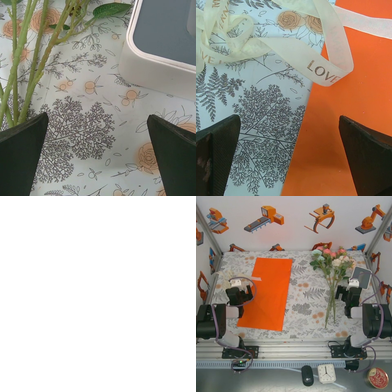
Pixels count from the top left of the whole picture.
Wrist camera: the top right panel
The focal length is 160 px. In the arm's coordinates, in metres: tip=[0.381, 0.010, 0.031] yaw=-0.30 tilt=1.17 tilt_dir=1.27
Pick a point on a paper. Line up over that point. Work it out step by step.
Paper: at (370, 90)
Going straight down, the gripper lands at: (288, 121)
Offset right in the picture ≈ 0.090 m
Offset up in the picture ≈ 0.034 m
Picture right, in the arm's axes = (cos(yaw), sin(yaw)) = (cos(-0.30), sin(-0.30)) = (0.955, -0.296)
Picture up, in the arm's axes = (-sin(yaw), cos(yaw)) = (0.296, 0.955)
Move = offset right × picture right + offset up × picture up = 0.090 × (0.955, -0.296) + 0.034 × (0.296, 0.955) = (0.096, 0.006) m
Target = tip + move = (0.381, 0.010) + (0.096, 0.006) = (0.477, 0.016) m
Length of the move = √(0.096² + 0.006²) = 0.096 m
Already lined up (within 0.02 m)? 0.096 ≥ 0.02, so no
